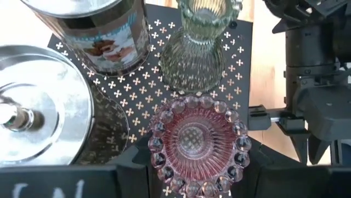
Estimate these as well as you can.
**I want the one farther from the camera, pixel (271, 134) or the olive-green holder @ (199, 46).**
pixel (271, 134)

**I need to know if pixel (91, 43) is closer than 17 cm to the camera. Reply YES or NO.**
YES

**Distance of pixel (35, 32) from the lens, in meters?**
0.334 m

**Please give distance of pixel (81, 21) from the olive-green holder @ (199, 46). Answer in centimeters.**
8.1 cm

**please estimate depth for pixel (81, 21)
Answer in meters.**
0.103 m

